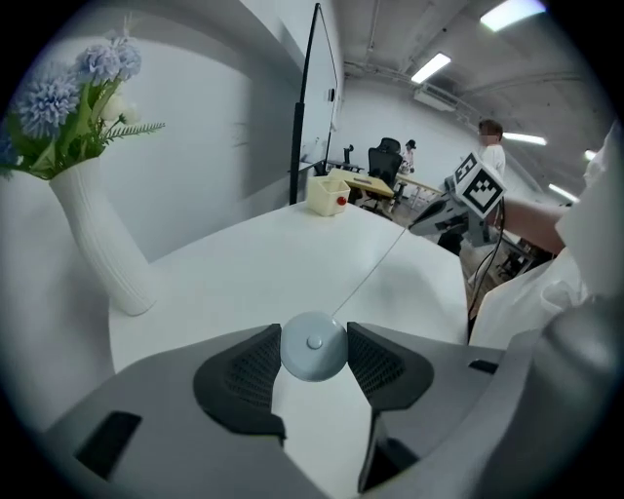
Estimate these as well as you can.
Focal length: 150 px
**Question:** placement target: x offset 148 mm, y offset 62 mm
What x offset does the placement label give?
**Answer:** 148 mm

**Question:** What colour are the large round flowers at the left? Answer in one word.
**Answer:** Blue

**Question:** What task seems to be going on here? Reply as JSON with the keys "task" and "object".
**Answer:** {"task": "pulling the line out of a round object held between two grippers", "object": "small round pale disc with a thin line"}

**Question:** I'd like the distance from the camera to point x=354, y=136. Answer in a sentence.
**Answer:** Point x=354, y=136 sits 3.10 m from the camera.

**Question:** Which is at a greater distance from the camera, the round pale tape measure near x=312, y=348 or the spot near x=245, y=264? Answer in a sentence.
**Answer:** In this photo, of the round pale tape measure near x=312, y=348 and the spot near x=245, y=264, the more distant one is the spot near x=245, y=264.

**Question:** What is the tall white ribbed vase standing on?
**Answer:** The vase is standing on the white table.

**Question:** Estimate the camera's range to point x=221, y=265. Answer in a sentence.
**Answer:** Point x=221, y=265 sits 0.27 m from the camera.

